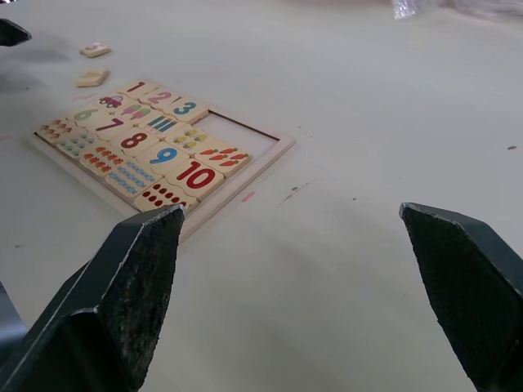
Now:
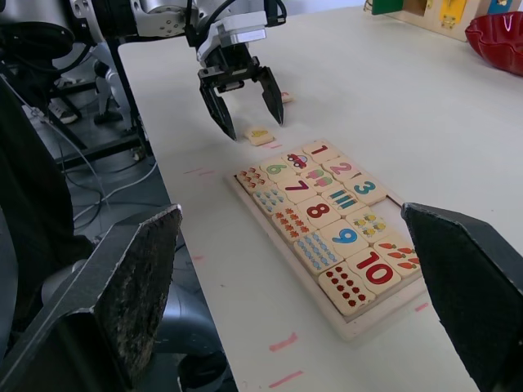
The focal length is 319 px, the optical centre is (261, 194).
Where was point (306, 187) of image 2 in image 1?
[121, 123]
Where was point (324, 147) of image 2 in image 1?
[141, 83]
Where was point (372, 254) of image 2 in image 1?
[193, 163]
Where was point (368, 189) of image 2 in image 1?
[189, 109]
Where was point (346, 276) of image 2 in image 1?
[164, 190]
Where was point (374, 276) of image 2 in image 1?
[195, 182]
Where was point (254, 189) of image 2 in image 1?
[58, 139]
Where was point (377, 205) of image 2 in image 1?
[201, 121]
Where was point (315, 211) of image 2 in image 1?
[130, 142]
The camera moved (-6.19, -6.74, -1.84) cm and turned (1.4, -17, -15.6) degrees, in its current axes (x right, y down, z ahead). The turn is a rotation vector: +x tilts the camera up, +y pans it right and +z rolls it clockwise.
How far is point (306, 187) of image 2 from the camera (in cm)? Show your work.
In image 1: (121, 123)
Lens distortion: small
Without the rotation = (121, 123) rotated by (-1.4, 17, 15.6) degrees = (244, 116)
Parallax in y = 116 - 187 = -71 px
Pixels from centre = 116 - 194 = -78 px
Depth = (focal length * move down - pixels from centre * move ahead) / parallax = (319 * (-6.74) - (-78) * (-1.84)) / (-71) = (-2150.06 - 143.52) / (-71) = -2293.58 / (-71) = 32.3 cm
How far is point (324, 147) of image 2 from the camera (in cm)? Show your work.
In image 1: (141, 83)
Lens distortion: small
Without the rotation = (141, 83) rotated by (-1.4, 17, 15.6) degrees = (271, 83)
Parallax in y = 83 - 147 = -64 px
Pixels from centre = 83 - 194 = -111 px
Depth = (focal length * move down - pixels from centre * move ahead) / parallax = (319 * (-6.74) - (-111) * (-1.84)) / (-64) = (-2150.06 - 204.24) / (-64) = -2354.3 / (-64) = 36.8 cm
